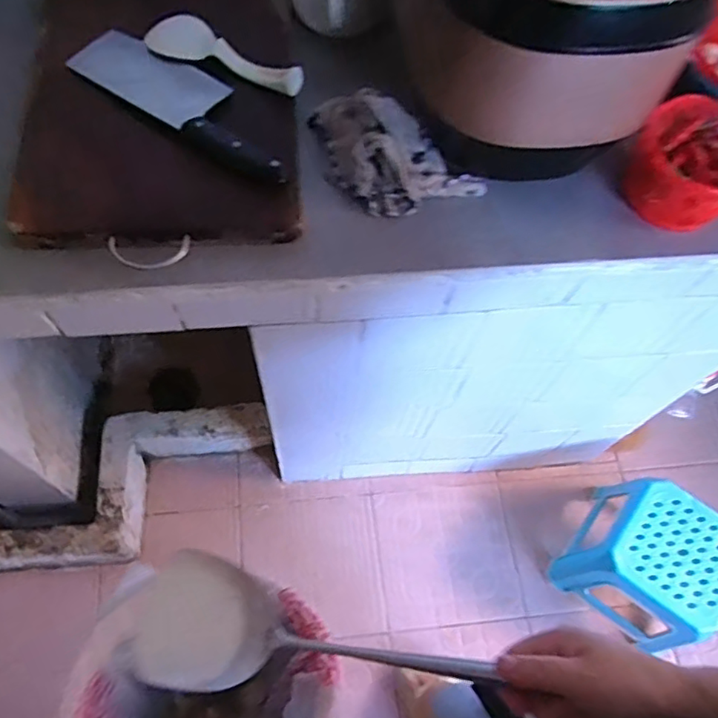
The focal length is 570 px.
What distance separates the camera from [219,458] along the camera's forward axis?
4.166ft

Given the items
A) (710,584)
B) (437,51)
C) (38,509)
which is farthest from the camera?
(38,509)

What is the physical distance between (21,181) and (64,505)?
2.450 ft

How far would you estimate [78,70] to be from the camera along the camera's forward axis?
0.651 metres

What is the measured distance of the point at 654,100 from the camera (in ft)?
1.844

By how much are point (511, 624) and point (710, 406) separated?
2.461 ft

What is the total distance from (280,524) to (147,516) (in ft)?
0.927

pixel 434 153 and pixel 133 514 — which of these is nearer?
pixel 434 153

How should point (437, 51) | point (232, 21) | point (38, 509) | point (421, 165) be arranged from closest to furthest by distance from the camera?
point (437, 51)
point (421, 165)
point (232, 21)
point (38, 509)

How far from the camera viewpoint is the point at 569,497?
1244 millimetres

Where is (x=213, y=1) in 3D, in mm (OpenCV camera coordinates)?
(-171, -414, 713)

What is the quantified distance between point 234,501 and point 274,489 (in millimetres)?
92

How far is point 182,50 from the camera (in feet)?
2.195

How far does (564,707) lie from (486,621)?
84.6cm

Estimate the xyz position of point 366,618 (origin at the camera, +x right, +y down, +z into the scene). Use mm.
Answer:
(15, 545, 1140)

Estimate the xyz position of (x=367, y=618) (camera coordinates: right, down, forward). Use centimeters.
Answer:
(1.8, 54.5, 113.9)

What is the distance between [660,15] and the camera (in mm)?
490

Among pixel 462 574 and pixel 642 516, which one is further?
pixel 462 574

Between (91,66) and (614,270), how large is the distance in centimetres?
61.9

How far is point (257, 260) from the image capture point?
1.985ft

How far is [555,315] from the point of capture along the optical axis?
0.768m

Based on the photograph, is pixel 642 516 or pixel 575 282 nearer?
pixel 575 282

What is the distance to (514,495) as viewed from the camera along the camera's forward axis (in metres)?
1.251
